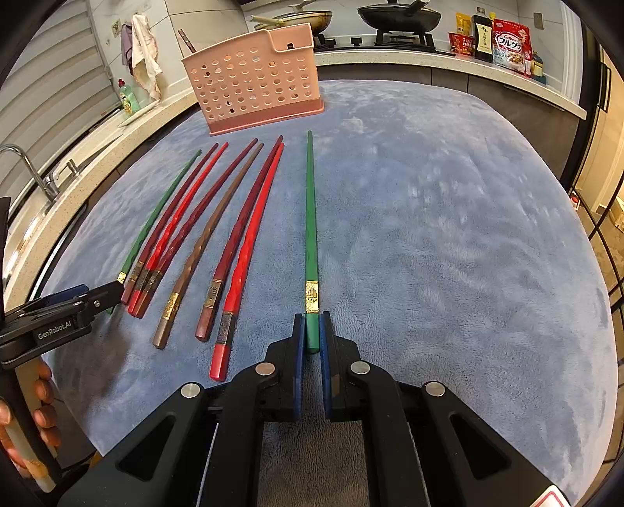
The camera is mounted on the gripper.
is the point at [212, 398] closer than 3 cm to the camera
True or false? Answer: False
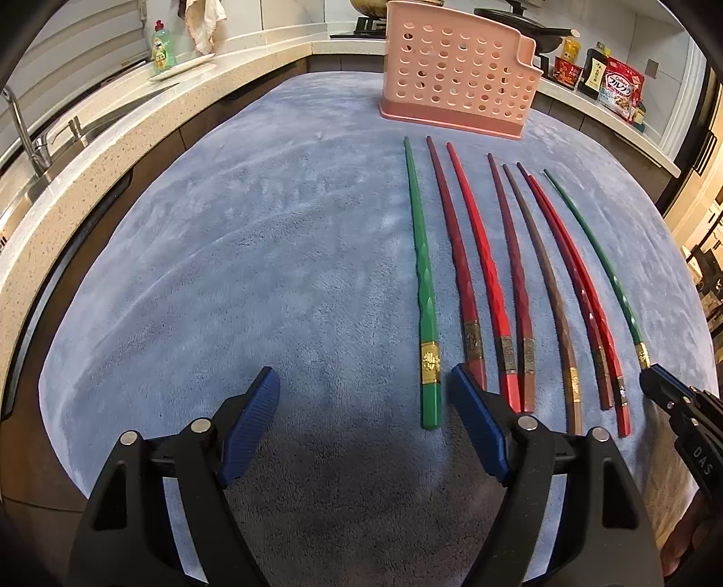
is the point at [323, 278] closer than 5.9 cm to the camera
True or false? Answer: False
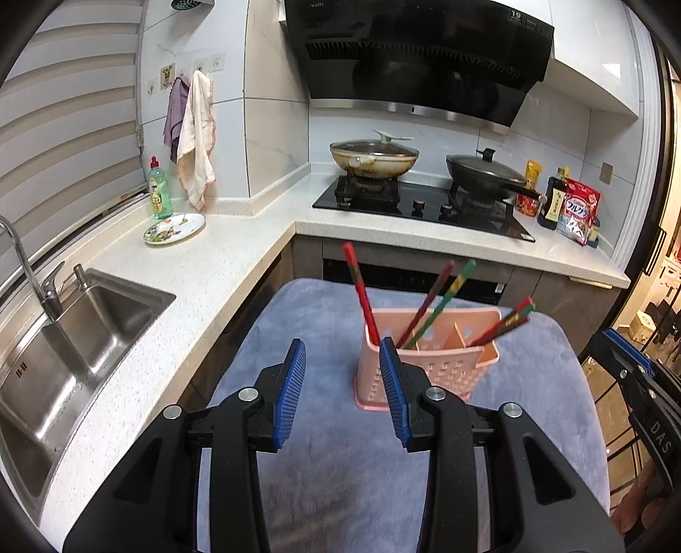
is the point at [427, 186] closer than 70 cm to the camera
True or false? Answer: False
